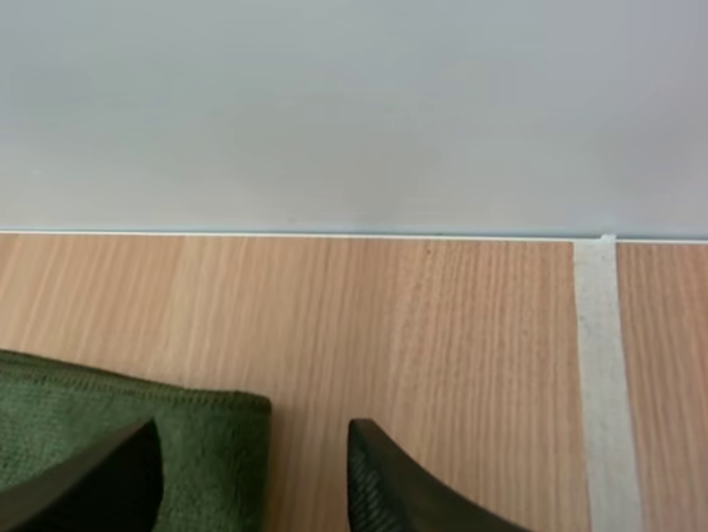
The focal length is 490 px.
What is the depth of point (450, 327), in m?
0.150
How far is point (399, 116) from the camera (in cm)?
11.8
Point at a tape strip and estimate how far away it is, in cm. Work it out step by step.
Pixel: (614, 488)
Edge pixels: (583, 420), (631, 415)
Size in the image = sqrt((631 - 583)^2 + (420 - 415)^2) = 48 px
Real size: about 1.2 cm
Depth = focal length * real size / size in the image = 490 * 1.2 / 48 = 12.2 cm
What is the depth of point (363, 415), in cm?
14.5
